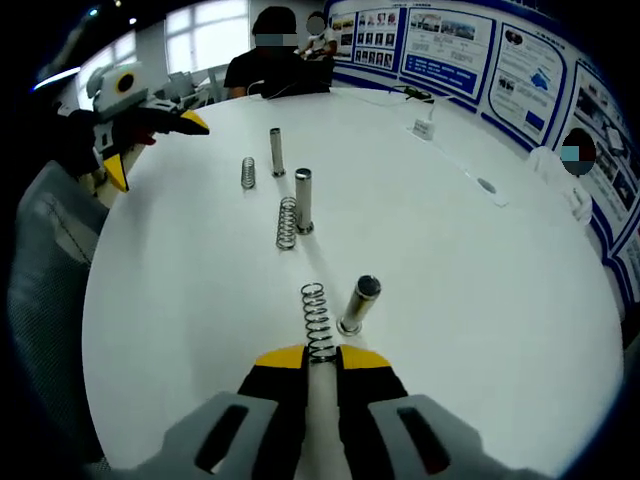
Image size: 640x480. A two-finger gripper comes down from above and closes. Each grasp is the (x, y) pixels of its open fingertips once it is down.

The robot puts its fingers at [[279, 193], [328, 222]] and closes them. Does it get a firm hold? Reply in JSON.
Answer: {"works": true}

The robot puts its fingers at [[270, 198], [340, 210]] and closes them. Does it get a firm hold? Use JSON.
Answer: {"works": true}

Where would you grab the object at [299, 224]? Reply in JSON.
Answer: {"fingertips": [[274, 214], [330, 196]]}

